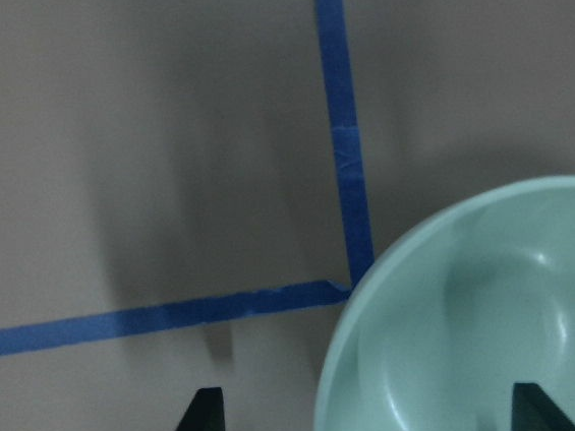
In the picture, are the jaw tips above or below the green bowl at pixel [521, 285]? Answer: below
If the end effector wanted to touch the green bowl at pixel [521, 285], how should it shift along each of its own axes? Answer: right: 2.3 in, up: 1.3 in and forward: 0.8 in
